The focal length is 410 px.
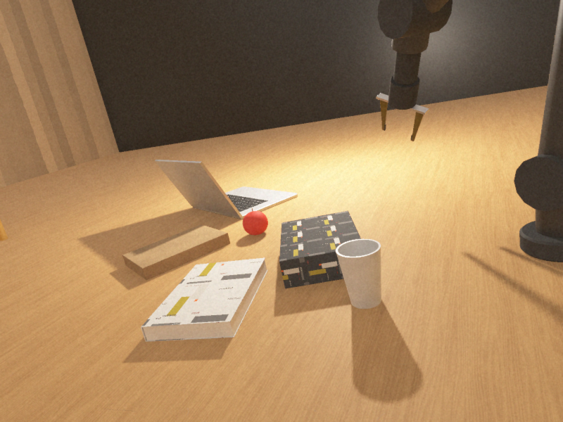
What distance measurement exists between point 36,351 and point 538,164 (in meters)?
0.910

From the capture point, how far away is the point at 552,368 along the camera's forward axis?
46.6 cm

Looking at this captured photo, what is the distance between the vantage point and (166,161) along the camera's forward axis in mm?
1343

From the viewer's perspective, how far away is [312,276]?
0.767 m

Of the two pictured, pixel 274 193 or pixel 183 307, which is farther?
pixel 274 193

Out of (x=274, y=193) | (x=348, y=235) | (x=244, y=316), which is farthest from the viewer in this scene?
(x=274, y=193)

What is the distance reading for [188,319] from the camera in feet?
2.219

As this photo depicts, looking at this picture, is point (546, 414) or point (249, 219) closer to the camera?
point (546, 414)

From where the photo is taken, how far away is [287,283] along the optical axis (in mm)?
772

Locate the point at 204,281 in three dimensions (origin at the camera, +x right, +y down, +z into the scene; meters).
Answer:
(-0.151, 0.139, 0.808)

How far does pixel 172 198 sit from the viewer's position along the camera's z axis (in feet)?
5.772

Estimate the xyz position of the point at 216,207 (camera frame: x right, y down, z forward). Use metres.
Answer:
(-0.213, -0.010, 1.345)

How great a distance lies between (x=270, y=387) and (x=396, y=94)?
0.647 meters

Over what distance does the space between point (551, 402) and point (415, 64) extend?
640mm

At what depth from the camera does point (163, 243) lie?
3.555ft

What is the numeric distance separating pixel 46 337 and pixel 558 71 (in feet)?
3.201

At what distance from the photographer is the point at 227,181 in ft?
6.144

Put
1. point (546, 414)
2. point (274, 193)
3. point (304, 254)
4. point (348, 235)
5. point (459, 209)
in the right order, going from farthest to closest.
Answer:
point (274, 193) > point (459, 209) > point (348, 235) > point (304, 254) > point (546, 414)

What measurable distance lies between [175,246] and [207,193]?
0.296 m

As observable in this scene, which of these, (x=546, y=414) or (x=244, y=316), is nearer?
(x=546, y=414)

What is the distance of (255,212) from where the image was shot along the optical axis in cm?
108.5

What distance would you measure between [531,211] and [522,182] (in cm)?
25.2

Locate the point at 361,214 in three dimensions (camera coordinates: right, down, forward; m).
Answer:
(0.212, 0.008, 1.094)
